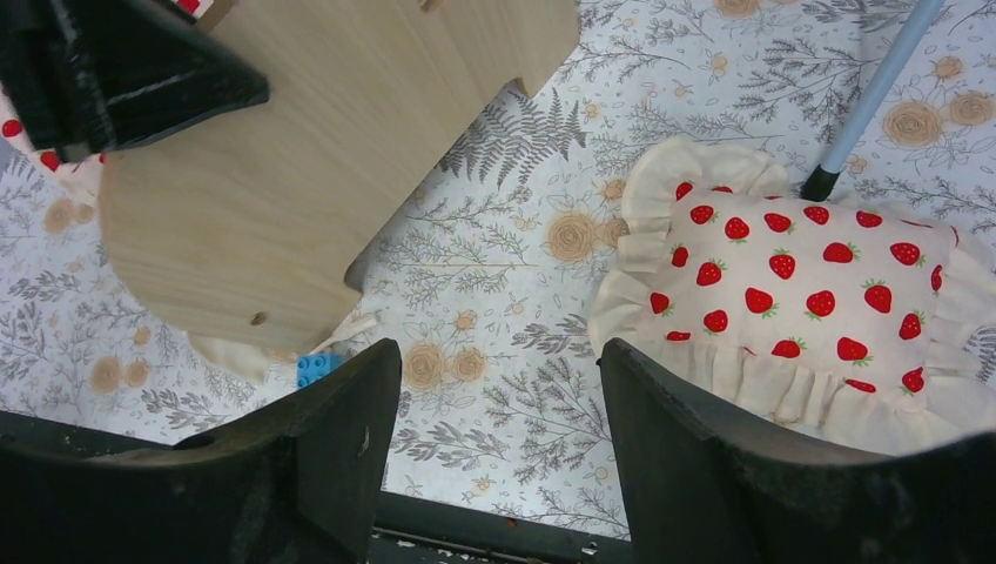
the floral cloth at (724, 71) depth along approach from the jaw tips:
348 mm
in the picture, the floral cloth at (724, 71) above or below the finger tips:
above
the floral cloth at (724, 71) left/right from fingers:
right by 195 mm
